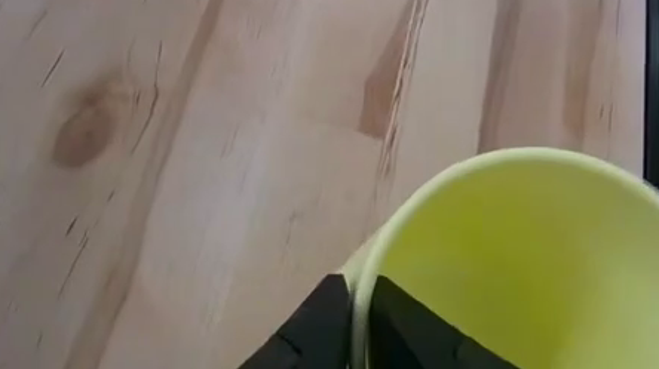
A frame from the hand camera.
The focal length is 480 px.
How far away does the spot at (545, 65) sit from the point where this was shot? Approx. 0.252 metres
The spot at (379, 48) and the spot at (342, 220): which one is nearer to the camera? The spot at (342, 220)
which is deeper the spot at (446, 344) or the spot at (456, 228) The spot at (456, 228)
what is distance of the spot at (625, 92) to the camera Approx. 0.264 metres
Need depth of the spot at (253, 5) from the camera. Approx. 0.213 metres
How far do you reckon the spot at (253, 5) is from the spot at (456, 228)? Approx. 0.139 metres
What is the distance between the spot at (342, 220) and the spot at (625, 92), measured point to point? Approx. 0.182 metres
